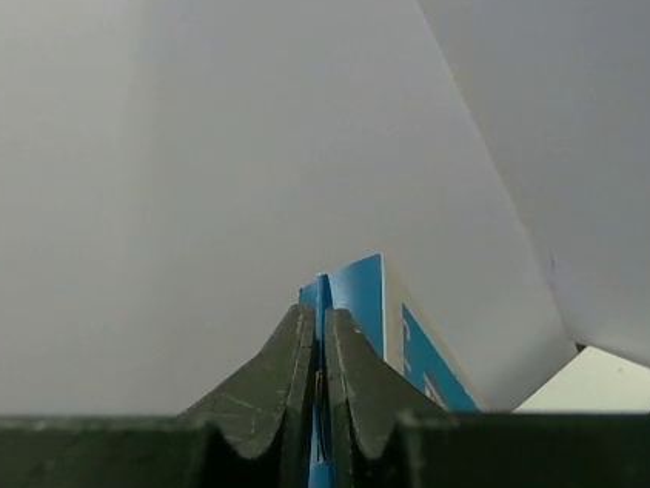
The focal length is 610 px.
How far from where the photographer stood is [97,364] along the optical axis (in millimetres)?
729

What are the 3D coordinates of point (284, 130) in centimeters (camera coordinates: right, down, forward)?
(-5.2, -14.5, 77.1)

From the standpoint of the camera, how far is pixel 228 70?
0.73 meters

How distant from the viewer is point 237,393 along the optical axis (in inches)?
3.51

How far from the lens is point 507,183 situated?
913mm

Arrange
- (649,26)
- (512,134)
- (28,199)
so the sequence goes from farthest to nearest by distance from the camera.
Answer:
(512,134) → (28,199) → (649,26)

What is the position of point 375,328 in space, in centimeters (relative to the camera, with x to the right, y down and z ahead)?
(1.3, 2.3, 16.4)

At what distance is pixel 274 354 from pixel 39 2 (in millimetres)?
673

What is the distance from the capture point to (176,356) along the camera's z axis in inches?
30.10

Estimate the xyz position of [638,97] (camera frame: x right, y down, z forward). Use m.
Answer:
(0.323, -0.151, 0.620)

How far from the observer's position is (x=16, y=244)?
2.209 ft

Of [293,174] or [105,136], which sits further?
[293,174]

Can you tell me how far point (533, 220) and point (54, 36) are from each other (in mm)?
690

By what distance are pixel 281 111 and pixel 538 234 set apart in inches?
17.32

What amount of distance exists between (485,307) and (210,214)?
0.46 meters

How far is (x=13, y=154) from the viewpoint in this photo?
65.7 cm

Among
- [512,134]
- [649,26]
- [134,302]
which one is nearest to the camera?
[649,26]

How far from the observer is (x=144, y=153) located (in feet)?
2.33

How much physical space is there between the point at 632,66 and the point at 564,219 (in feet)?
0.94

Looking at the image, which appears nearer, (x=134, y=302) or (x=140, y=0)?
(x=140, y=0)

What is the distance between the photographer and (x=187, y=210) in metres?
0.74

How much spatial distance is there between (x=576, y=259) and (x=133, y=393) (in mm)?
640

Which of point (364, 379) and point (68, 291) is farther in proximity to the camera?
point (68, 291)
